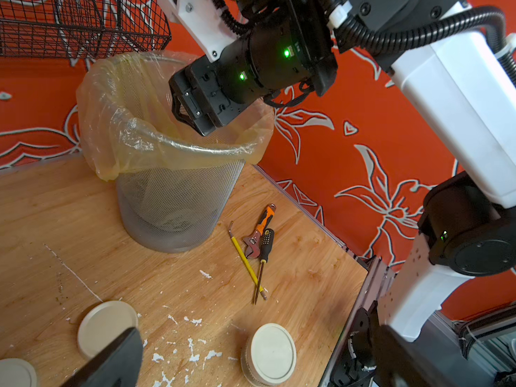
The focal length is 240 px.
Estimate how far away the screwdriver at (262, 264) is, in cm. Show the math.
Real size ~ 18.3 cm
Edges: (255, 304), (269, 228)
Size in pixels = sqrt((269 - 255)**2 + (304 - 228)**2) = 77 px
Depth = focal length * real size / size in pixels = 240 * 18.3 / 77 = 57.0 cm
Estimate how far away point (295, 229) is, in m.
0.70
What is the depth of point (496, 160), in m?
0.21
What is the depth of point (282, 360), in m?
0.38
